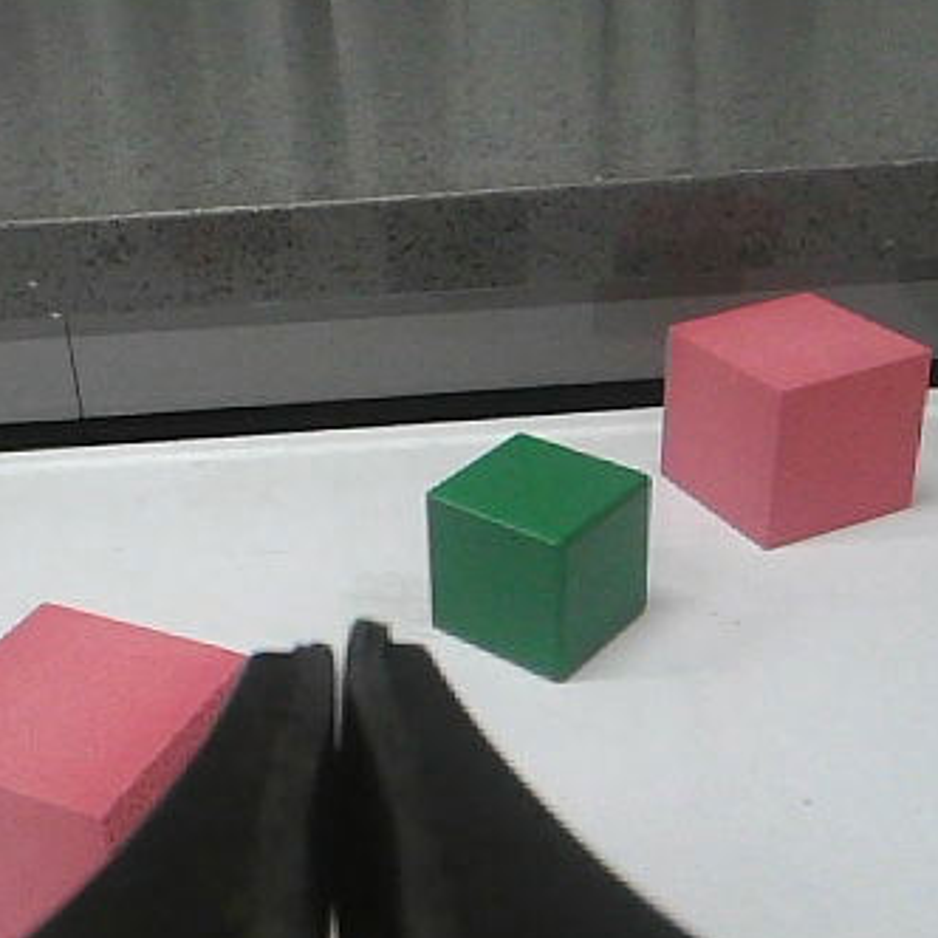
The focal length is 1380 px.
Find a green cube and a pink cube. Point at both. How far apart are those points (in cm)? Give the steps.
Green cube: pixel (538, 549), depth: about 38.1 cm
Pink cube: pixel (38, 767), depth: about 29.4 cm
Difference in the image plane: about 12.5 cm
Depth difference = 38.1 - 29.4 = 8.7 cm
Straight-line distance = sqrt(difference in the image plane^2 + depth difference^2) = sqrt(12.5^2 + 8.7^2) = 15.2 cm
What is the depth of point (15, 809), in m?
0.291
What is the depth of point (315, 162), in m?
0.547
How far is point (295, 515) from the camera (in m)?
0.492
